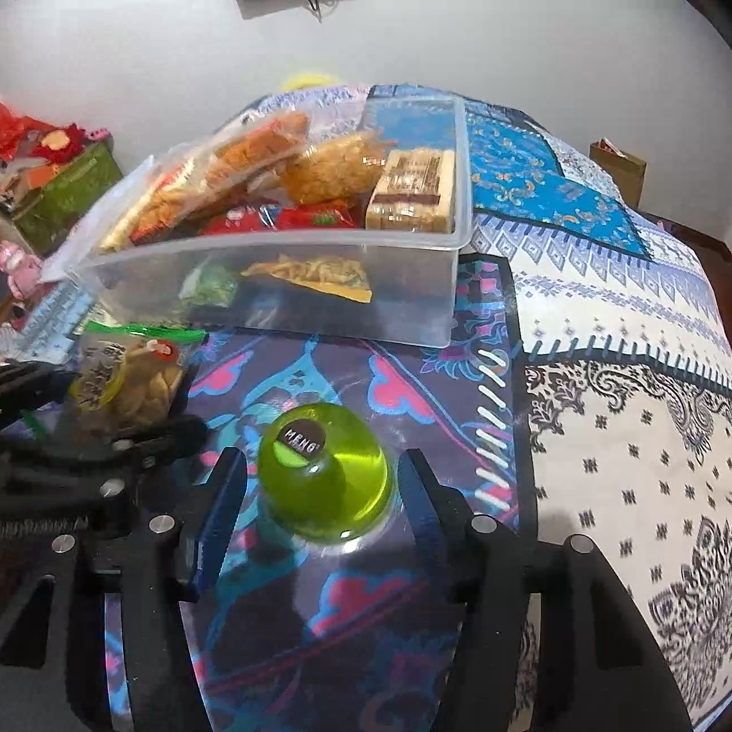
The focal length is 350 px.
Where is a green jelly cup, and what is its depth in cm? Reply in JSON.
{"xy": [325, 479], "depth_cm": 9.8}
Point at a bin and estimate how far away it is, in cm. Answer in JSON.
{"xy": [285, 248], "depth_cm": 12.7}
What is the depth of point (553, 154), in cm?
27.4
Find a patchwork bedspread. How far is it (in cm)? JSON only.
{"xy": [612, 338], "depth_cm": 13.1}
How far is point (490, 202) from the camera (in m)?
0.201
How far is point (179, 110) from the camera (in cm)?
105.4
